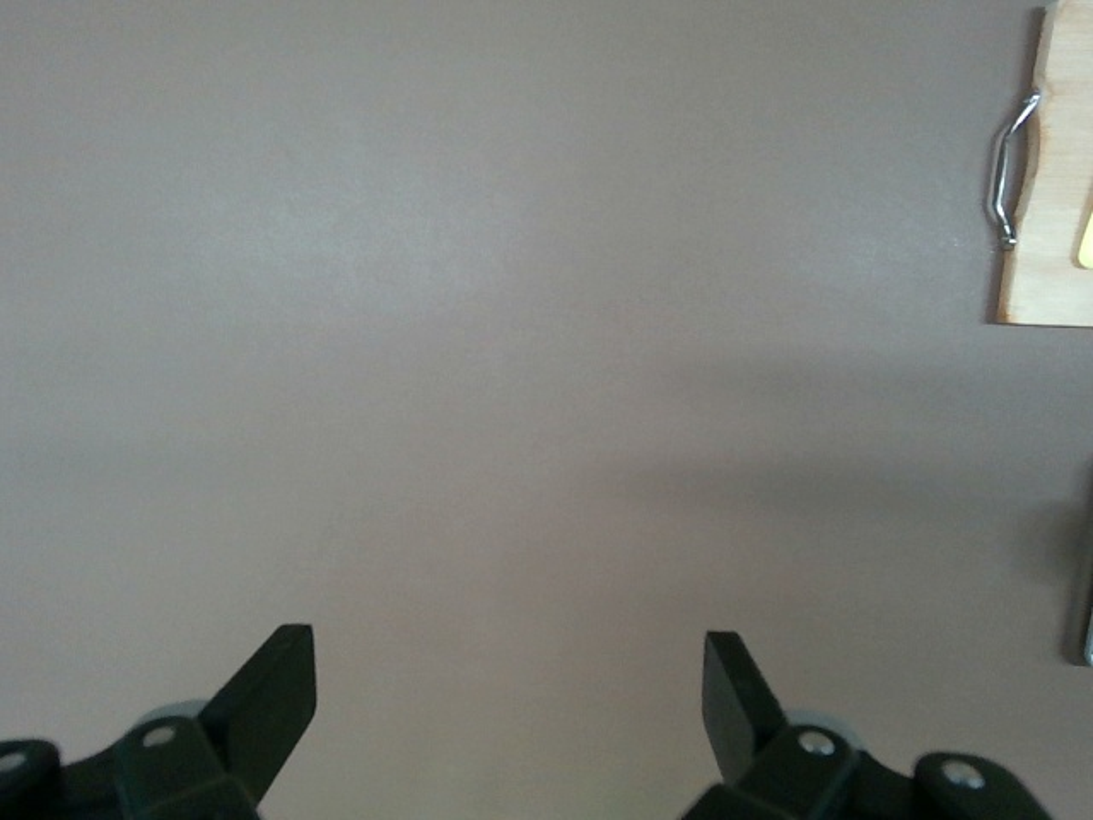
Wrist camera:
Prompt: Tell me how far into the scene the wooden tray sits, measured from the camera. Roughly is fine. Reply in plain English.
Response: The wooden tray appears at a camera distance of 0.52 m.

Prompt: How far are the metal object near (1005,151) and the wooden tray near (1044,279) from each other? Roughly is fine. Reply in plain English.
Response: The vector from the metal object near (1005,151) to the wooden tray near (1044,279) has a length of 0.11 m.

